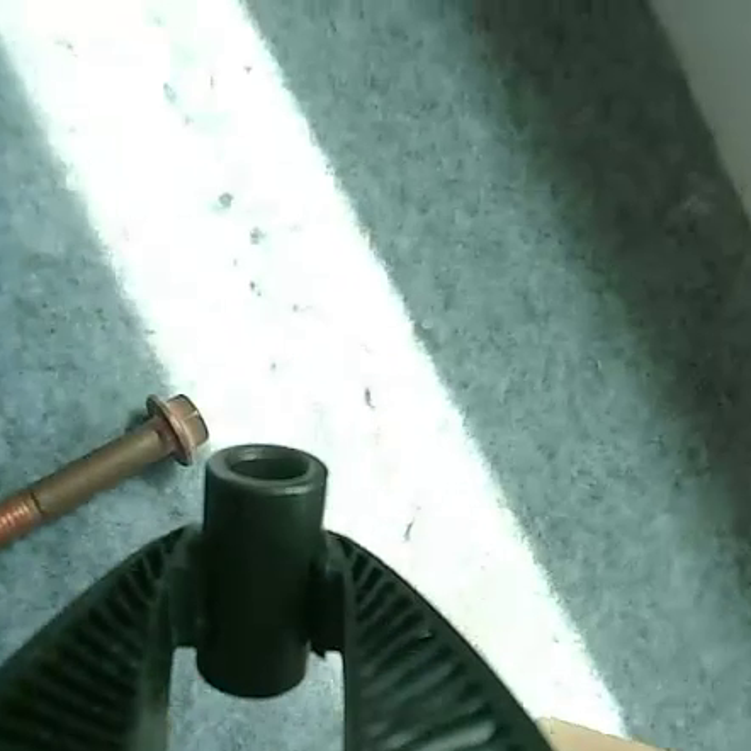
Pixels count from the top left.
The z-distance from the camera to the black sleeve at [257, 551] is 11.2 centimetres.
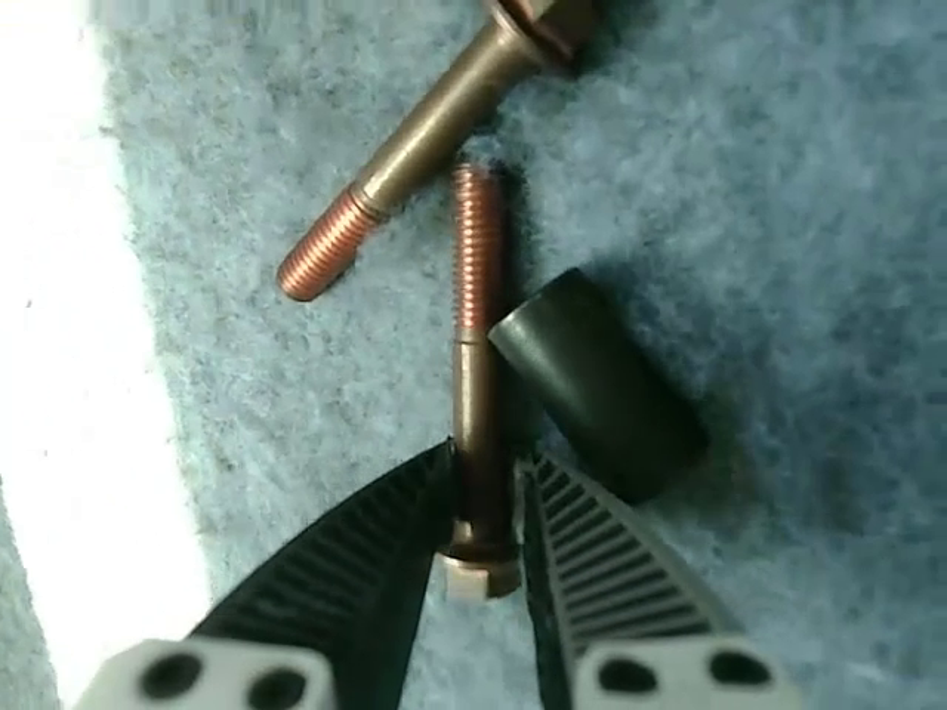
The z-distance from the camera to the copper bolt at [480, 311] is 11.4 centimetres.
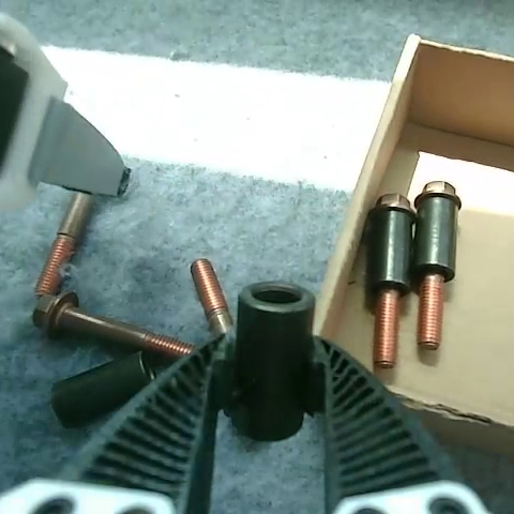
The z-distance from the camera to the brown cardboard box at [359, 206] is 17.0 centimetres.
